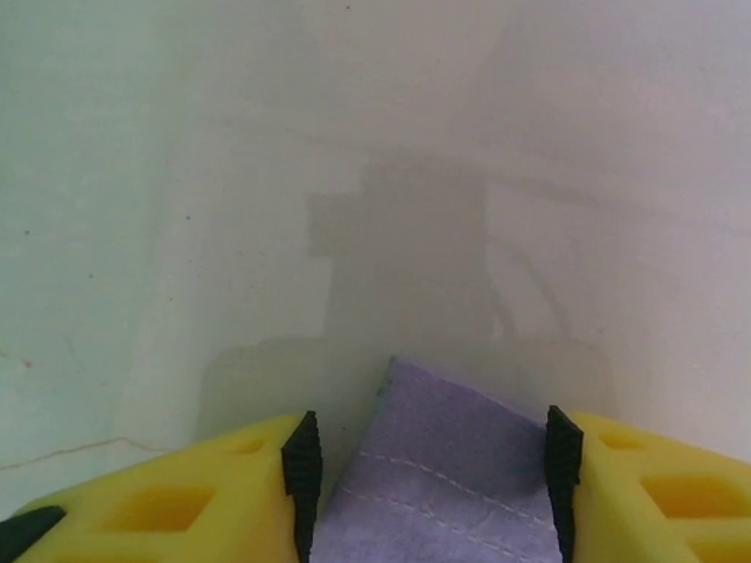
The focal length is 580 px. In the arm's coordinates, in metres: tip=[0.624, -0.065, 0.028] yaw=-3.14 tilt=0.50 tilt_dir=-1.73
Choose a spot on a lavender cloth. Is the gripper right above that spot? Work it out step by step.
Lavender cloth: at (440, 498)
Going straight down, the gripper lands at: (431, 440)
Error right in the picture ≈ 0.002 m
Error up in the picture ≈ -0.010 m
Picture right, in the arm's axes = (cos(yaw), sin(yaw)) = (cos(-3.14), sin(-3.14)) = (-1.000, -0.002)
Picture up, in the arm's axes = (-sin(yaw), cos(yaw)) = (0.002, -1.000)
Move = error right * picture right + error up * picture up = 0.002 * (-1.000, -0.002) + (-0.010) * (0.002, -1.000) = (-0.002, 0.010) m
Target = tip + move = (0.624, -0.065) + (-0.002, 0.010) = (0.622, -0.055) m
Length of the move = sqrt((-0.002)^2 + 0.010^2) = 0.010 m
Lined up (within 0.02 m)? 0.010 < 0.02, so yes
